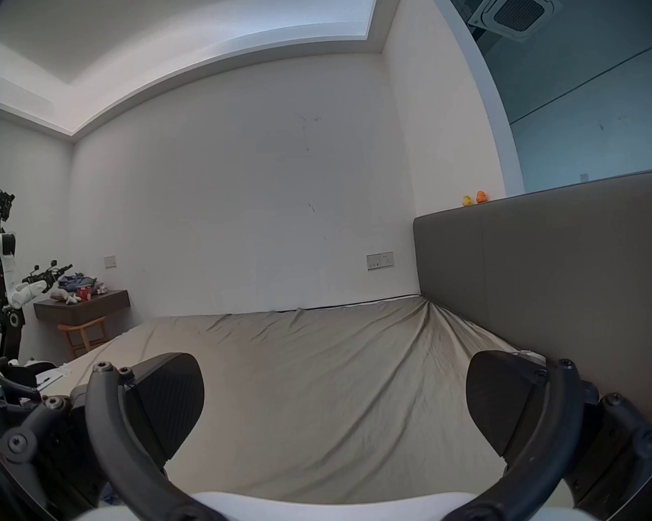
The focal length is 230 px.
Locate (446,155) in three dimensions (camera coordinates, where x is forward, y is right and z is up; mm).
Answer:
(947, 576, 499)

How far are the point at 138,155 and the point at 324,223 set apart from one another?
5.396ft

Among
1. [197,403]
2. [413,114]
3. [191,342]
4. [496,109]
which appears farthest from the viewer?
[413,114]

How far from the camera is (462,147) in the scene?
2.635 ft

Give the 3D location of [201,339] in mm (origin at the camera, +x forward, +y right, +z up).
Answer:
(1104, -666, -429)

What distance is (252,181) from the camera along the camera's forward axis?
1.43m

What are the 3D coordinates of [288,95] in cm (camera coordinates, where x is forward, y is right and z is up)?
(136.0, -27.8, 115.3)

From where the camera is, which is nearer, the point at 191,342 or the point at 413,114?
the point at 191,342

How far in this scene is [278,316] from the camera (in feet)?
4.61

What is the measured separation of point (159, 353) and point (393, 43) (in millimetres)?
2305

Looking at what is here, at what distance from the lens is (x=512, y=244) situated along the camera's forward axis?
55.8 cm

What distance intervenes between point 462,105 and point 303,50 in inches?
51.45

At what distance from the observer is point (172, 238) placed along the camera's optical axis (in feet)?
4.78

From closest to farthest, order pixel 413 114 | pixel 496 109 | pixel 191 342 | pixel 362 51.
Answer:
pixel 496 109
pixel 191 342
pixel 413 114
pixel 362 51

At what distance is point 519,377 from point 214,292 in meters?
1.68

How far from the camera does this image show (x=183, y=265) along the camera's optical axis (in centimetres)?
147.7

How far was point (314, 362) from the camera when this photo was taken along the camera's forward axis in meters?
0.83

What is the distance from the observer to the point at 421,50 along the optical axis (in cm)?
82.2

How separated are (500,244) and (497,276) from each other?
0.11 meters

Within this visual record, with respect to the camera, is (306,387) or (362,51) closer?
(306,387)

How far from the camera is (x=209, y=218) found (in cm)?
144.7

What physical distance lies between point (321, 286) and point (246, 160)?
97.0 centimetres

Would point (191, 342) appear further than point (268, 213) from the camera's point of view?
No
